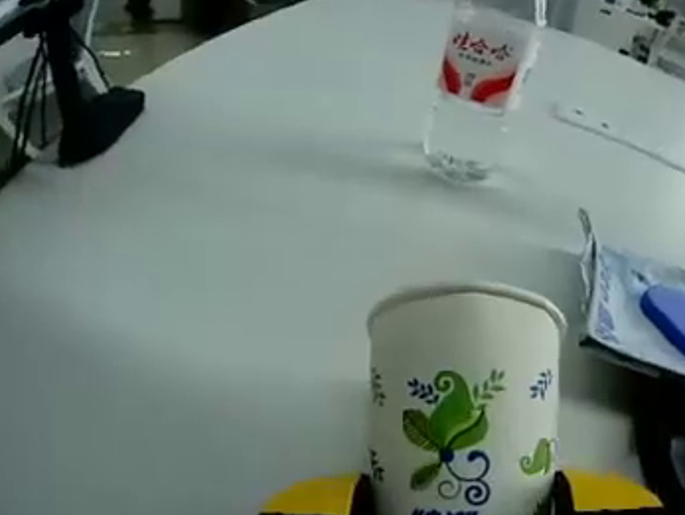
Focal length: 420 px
The camera is separated from the white paper cup seen at (460, 450) by 88 mm.
The camera is separated from the thin white strip seen at (658, 152) by 363 mm.
The camera is separated from the white table seen at (174, 296) by 205 mm.
